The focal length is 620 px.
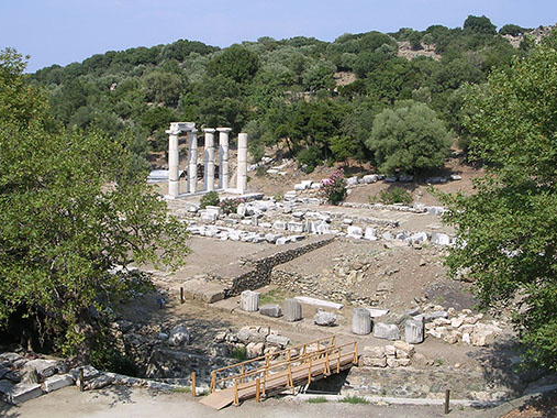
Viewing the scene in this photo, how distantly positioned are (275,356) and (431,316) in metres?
5.26

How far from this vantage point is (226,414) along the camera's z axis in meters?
11.7

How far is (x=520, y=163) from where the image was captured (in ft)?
39.1

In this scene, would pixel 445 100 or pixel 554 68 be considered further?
pixel 445 100

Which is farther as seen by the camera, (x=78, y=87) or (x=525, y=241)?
(x=78, y=87)

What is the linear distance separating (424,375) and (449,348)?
1.99 meters

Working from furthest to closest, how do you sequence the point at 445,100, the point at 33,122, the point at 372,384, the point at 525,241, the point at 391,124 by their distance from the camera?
the point at 445,100 → the point at 391,124 → the point at 33,122 → the point at 372,384 → the point at 525,241

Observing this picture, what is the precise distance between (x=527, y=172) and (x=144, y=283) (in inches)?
345

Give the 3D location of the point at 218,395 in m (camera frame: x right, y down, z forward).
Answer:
(-1.22, 3.75, 12.39)

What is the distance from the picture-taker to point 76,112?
198ft

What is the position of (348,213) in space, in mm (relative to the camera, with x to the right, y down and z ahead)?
(3833, 269, 33687)

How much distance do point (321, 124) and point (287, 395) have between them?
35011 millimetres

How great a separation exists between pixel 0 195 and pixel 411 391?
10.5 metres

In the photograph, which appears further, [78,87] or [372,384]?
[78,87]

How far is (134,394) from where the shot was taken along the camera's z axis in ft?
41.2

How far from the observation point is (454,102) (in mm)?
45639

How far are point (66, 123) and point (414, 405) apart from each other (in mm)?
55385

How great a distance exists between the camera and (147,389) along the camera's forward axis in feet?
42.1

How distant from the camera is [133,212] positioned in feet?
44.9

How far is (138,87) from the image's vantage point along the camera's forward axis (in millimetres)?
74564

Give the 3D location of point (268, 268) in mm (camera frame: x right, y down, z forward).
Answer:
(-375, 2267, 23341)

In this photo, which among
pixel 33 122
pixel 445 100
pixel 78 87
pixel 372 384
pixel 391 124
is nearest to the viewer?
pixel 372 384

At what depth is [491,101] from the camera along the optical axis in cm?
1293
